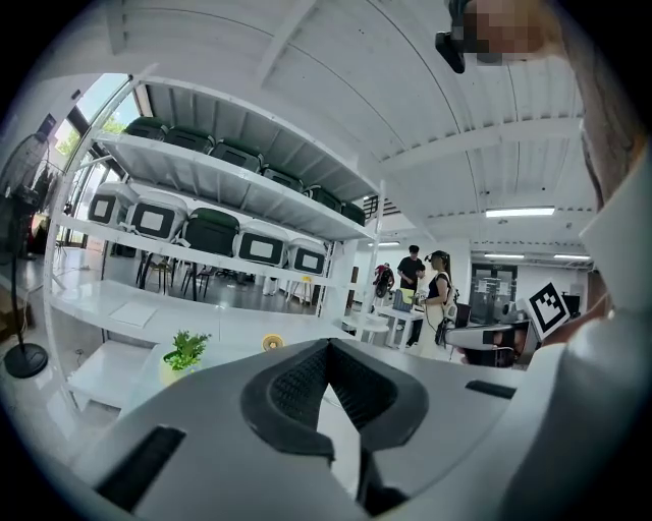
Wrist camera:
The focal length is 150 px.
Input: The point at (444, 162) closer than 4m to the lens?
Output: yes
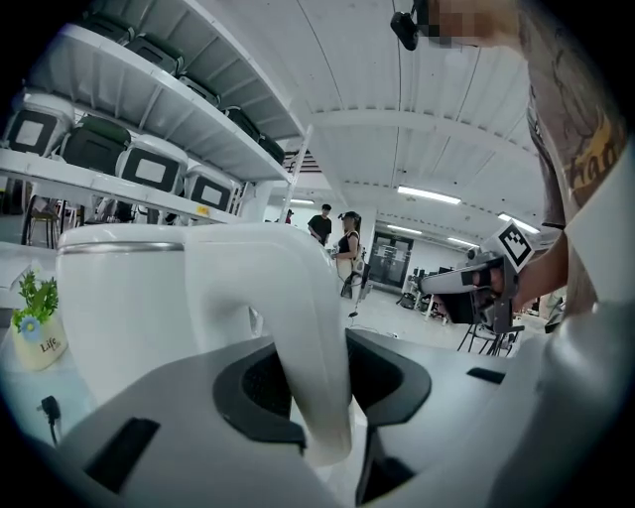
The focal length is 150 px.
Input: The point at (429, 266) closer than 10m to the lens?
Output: yes
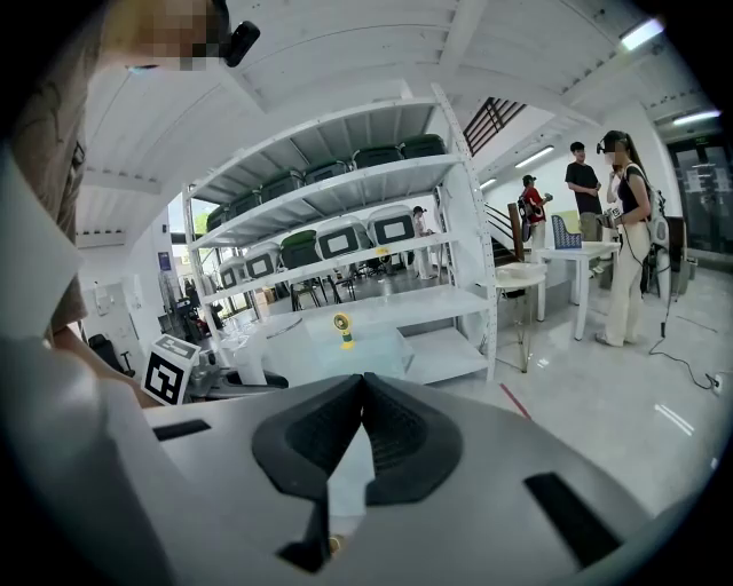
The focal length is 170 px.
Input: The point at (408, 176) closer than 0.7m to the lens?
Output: no
